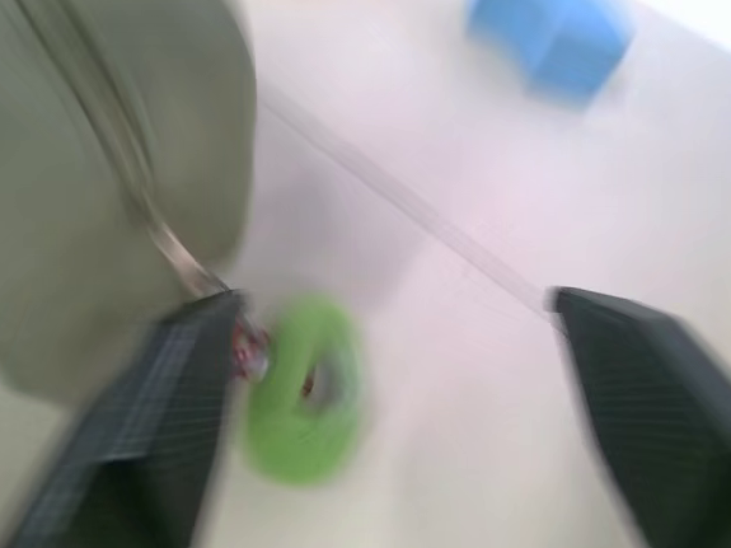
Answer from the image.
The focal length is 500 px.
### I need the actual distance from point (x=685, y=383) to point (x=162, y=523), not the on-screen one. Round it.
7 cm

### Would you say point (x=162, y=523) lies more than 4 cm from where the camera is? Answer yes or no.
yes

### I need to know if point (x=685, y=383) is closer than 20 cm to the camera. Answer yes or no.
yes

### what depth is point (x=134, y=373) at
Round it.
6 cm

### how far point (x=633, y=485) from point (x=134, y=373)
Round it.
7 cm

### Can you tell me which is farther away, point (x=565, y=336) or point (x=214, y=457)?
point (x=565, y=336)

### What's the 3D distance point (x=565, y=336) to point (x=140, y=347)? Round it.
8 cm

